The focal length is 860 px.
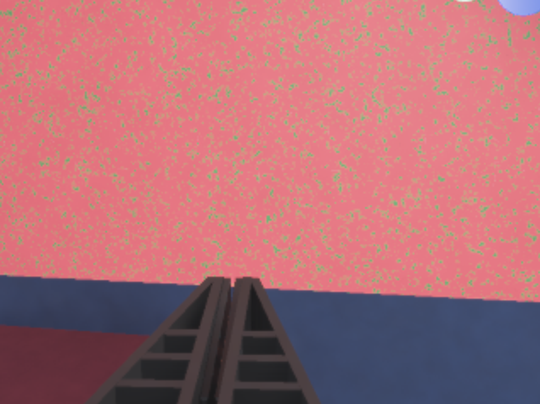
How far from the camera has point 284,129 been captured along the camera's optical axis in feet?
1.978

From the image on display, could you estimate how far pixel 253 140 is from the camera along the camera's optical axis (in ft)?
2.013

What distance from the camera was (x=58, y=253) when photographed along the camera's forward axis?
2.338 feet

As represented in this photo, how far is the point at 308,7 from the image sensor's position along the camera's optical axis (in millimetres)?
561

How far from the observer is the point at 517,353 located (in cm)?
155.6

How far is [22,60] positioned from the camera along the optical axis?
2.129 feet

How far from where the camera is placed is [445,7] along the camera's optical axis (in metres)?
0.532

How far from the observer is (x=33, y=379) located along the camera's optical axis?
67.40 inches

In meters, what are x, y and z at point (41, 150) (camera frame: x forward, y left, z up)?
(0.677, 0.177, 0.041)

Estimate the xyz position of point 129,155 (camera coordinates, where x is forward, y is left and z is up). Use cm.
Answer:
(65.2, 10.5, 3.6)

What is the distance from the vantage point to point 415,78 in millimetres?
558
